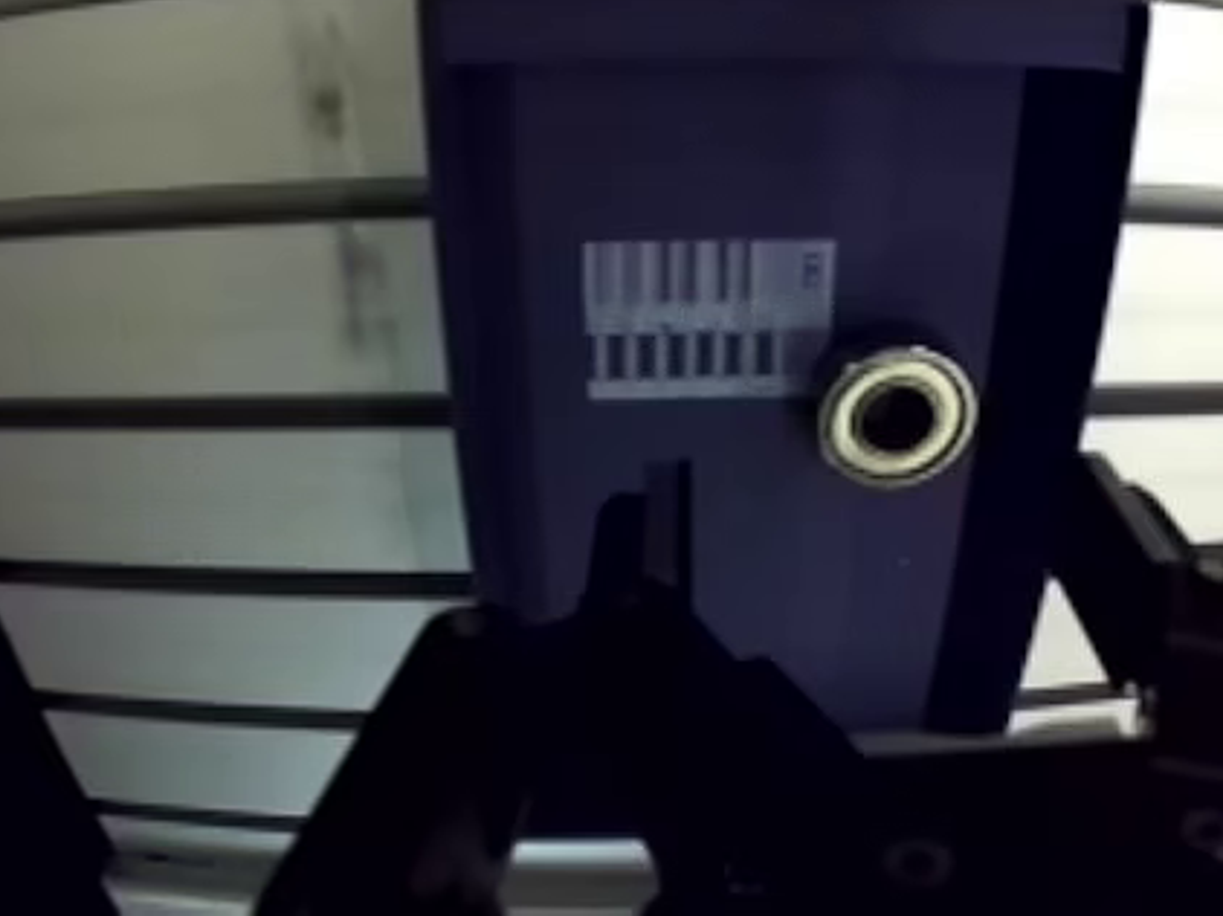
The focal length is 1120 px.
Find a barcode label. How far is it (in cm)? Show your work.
Location: (708, 308)
Edge pixels: (586, 320), (830, 320)
Apparent size = 830 - 586 = 244 px
Physical size ≈ 5.0 cm
Distance = focal length × physical size / apparent size = 1120 × 5.0 / 244 = 23.0 cm
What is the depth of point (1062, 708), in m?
0.306
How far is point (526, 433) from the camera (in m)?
0.237
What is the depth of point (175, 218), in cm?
22.0
